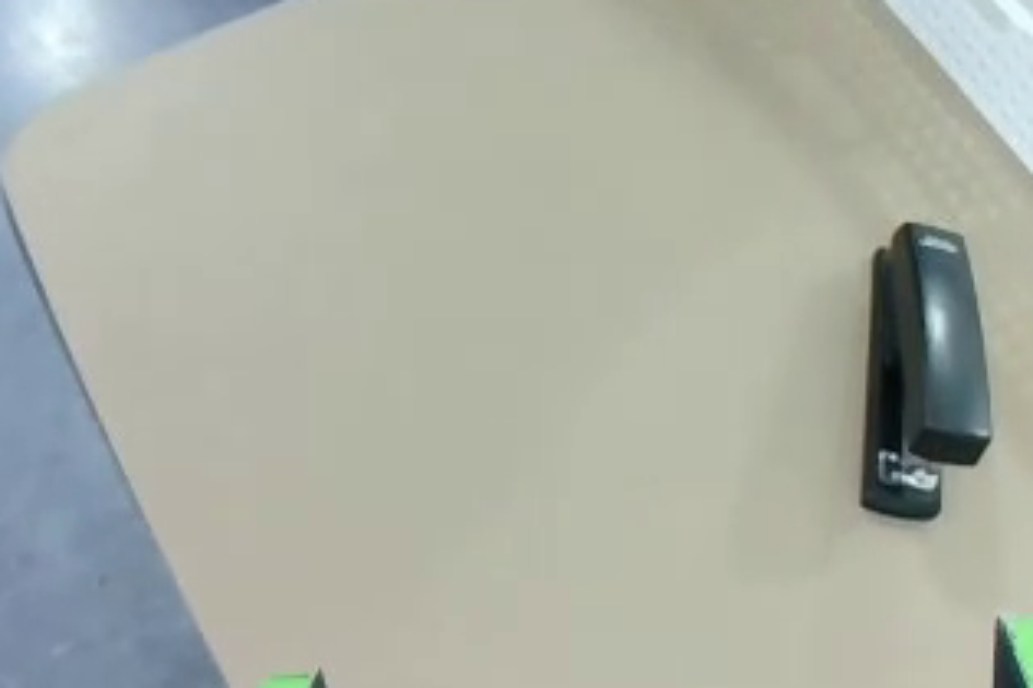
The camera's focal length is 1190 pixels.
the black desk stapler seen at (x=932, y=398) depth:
42.0 cm.
